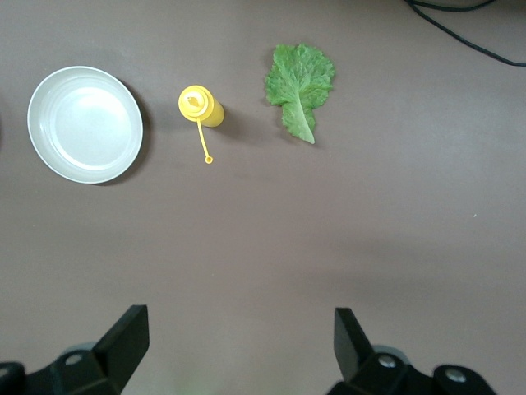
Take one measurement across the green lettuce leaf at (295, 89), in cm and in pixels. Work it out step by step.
Physical span ≈ 14.0 cm
Edge pixels: (284, 125), (310, 47)
Span in pixels = √((310 − 284)² + (125 − 47)²) = 82 px
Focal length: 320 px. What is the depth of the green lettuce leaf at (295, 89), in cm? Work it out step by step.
Distance from the camera = focal length × physical span / span in pixels = 320 × 14.0 / 82 = 54.6 cm
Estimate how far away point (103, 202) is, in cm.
59.5
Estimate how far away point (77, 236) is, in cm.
60.6
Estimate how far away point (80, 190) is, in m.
0.591
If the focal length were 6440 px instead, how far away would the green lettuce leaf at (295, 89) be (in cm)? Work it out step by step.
Distance from the camera = focal length × physical span / span in pixels = 6440 × 14.0 / 82 = 1099.5 cm
